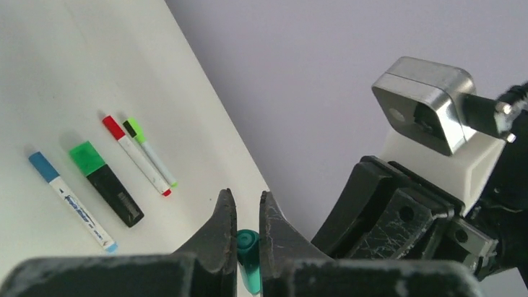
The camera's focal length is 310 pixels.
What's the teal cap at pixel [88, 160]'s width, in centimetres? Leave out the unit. 2.4
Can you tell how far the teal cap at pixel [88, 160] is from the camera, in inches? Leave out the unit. 13.2
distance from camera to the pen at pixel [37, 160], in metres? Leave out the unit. 0.298
